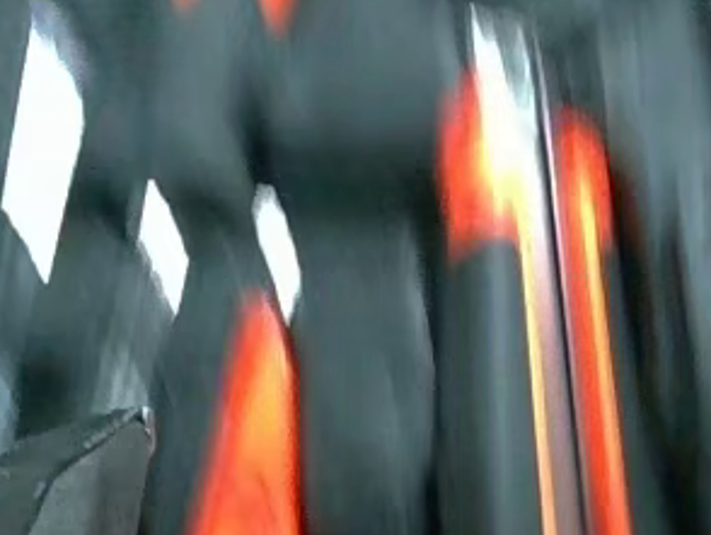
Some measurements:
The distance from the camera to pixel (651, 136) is 0.154 metres.
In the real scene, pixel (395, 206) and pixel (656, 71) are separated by 0.049 metres, point to point.
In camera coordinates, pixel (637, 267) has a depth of 0.146 metres.
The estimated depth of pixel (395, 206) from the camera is 0.154 metres.
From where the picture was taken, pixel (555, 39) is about 0.166 metres away.
